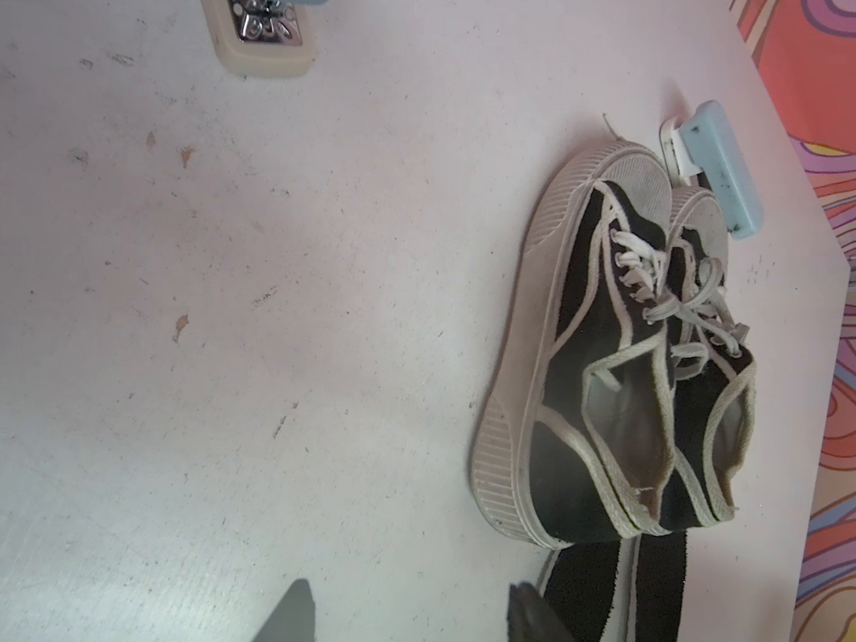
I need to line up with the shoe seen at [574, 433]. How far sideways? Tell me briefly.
8.4 centimeters to the right.
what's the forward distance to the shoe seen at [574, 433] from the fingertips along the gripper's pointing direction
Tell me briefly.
Looks like 11.0 centimeters.
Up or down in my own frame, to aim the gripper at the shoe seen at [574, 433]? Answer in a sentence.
Move the gripper down.
